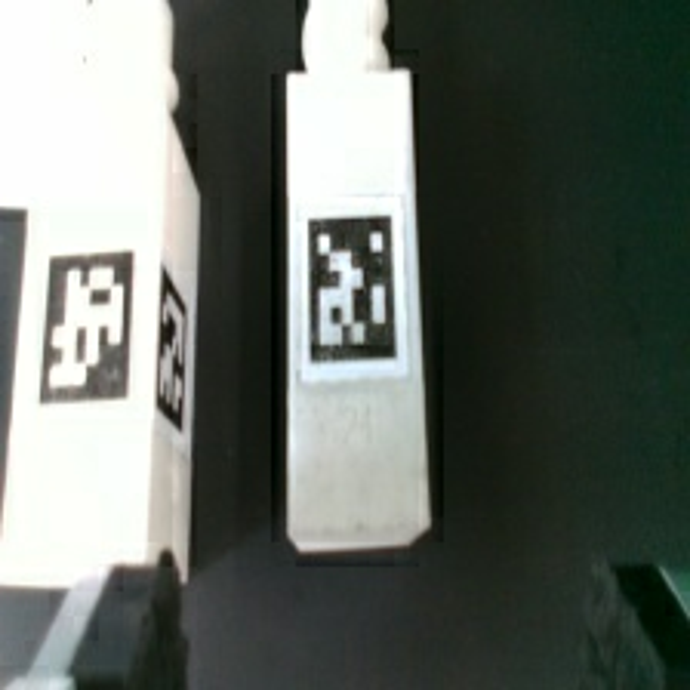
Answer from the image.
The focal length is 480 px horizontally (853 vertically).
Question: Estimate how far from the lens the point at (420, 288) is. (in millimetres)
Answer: 146

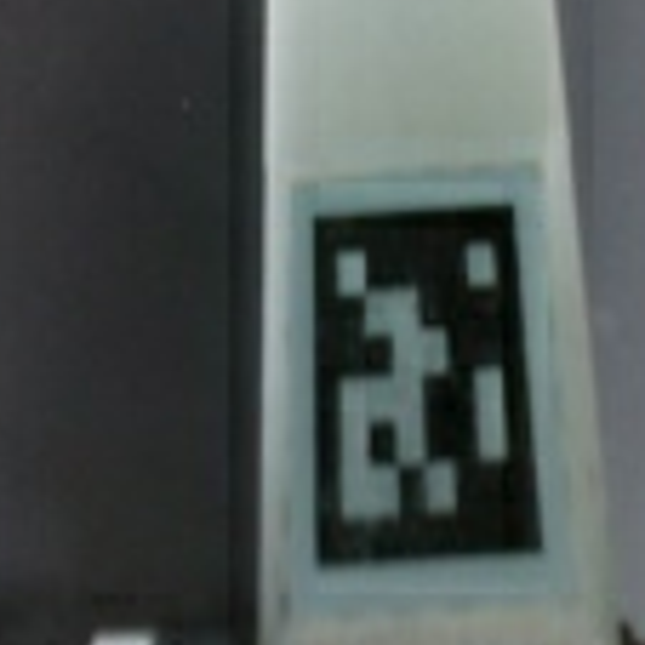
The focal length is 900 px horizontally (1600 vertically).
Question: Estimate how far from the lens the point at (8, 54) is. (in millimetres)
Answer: 255

